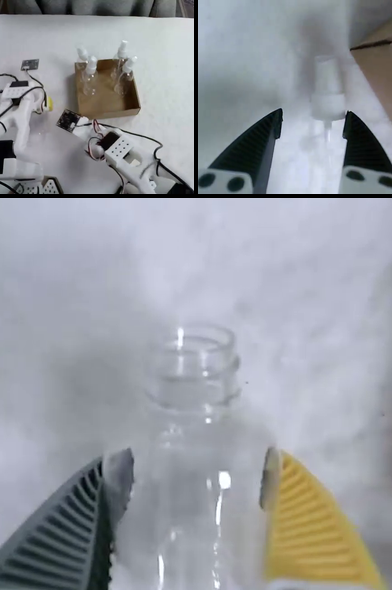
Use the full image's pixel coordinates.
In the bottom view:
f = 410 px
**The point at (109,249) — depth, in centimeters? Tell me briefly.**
In camera coordinates, the point at (109,249) has a depth of 11.6 centimeters.

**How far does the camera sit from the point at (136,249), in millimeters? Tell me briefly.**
The estimated depth of the point at (136,249) from the camera is 116 millimeters.

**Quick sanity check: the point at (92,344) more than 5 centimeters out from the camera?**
yes

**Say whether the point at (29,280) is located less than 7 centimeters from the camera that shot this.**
no

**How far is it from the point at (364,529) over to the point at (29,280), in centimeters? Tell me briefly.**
The real-world distance between the point at (364,529) and the point at (29,280) is approximately 13.8 centimeters.

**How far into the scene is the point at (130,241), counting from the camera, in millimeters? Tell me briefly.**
The point at (130,241) lies at roughly 116 millimeters from the camera.

